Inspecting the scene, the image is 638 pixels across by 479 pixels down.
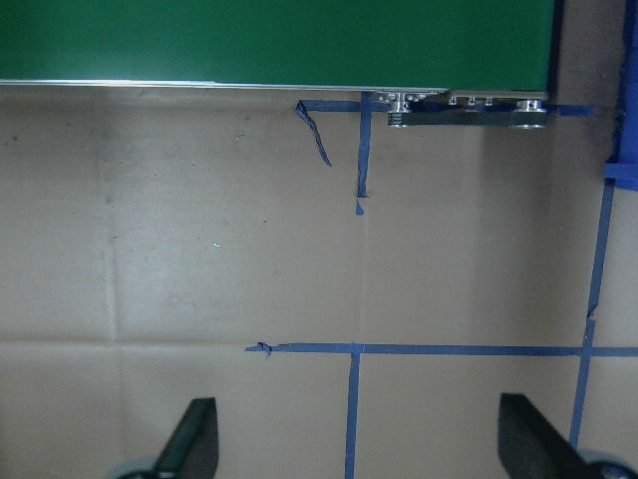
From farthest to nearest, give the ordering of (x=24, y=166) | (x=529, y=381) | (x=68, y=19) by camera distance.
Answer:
(x=529, y=381), (x=24, y=166), (x=68, y=19)

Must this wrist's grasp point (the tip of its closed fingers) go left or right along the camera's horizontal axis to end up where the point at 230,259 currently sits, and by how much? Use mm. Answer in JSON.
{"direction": "left", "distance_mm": 101}

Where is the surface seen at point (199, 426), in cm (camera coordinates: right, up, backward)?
(-3.3, -5.1, -12.7)

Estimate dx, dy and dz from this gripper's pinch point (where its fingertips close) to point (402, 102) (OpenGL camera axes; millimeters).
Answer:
(54, 169, -217)

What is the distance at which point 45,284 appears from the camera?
18.20 inches

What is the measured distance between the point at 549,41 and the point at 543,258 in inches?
8.17

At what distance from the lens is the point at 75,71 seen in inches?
13.96

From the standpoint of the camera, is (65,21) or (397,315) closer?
(65,21)

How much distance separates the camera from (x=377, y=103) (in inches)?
16.96

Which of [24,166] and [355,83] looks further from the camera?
[24,166]

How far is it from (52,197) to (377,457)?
428mm

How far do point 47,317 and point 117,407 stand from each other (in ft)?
0.39

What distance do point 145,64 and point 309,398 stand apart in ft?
1.16

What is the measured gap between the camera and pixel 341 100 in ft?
1.41

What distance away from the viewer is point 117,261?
459mm

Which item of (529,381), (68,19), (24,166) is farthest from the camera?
(529,381)

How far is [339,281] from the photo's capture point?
18.31 inches

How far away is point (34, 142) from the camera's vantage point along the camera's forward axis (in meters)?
0.43

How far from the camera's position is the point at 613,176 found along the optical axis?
42.4 centimetres

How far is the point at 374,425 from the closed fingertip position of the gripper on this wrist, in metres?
0.37

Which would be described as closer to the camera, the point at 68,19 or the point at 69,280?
the point at 68,19

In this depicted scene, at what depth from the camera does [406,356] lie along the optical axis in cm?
48.2

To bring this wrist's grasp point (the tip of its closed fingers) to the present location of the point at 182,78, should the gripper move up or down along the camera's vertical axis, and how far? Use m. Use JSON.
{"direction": "up", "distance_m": 0.182}

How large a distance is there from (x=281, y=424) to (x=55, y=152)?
1.162 ft

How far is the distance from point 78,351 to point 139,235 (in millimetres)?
142

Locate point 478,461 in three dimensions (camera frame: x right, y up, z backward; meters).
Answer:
(0.173, -0.243, -0.506)

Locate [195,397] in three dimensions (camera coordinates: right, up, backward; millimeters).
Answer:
(-132, -167, -489)
